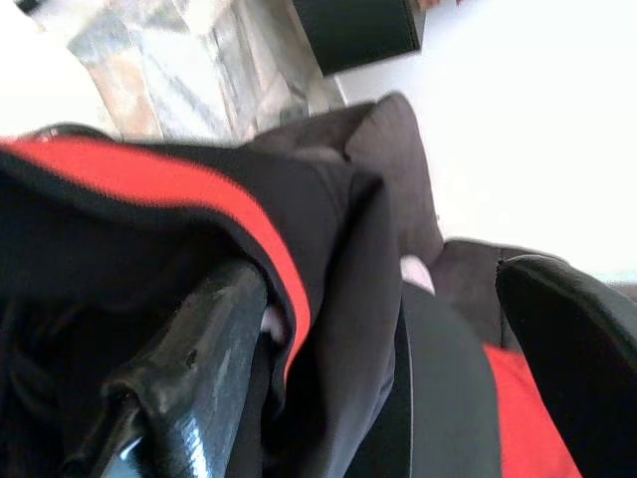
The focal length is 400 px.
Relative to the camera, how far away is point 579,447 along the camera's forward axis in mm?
74

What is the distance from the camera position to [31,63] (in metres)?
0.715

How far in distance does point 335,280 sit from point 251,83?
128.0cm

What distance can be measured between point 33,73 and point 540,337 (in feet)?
2.955

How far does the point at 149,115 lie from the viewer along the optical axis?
36.41 inches

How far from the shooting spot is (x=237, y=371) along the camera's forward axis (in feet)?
0.244

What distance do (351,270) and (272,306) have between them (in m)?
0.046

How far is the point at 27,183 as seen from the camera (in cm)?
7.8

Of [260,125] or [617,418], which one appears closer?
[617,418]

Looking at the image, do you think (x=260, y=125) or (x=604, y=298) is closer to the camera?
(x=604, y=298)

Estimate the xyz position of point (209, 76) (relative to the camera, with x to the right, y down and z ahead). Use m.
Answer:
(-0.305, -0.446, 1.117)

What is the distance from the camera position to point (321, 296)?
0.133m

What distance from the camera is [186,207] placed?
3.40 inches

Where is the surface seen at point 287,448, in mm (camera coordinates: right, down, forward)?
(-9, 60, 112)

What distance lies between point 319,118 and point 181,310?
3.412ft

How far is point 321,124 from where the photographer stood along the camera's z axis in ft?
3.359

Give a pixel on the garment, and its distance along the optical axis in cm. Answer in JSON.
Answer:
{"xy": [199, 250], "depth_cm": 9.5}

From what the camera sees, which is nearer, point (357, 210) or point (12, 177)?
point (12, 177)
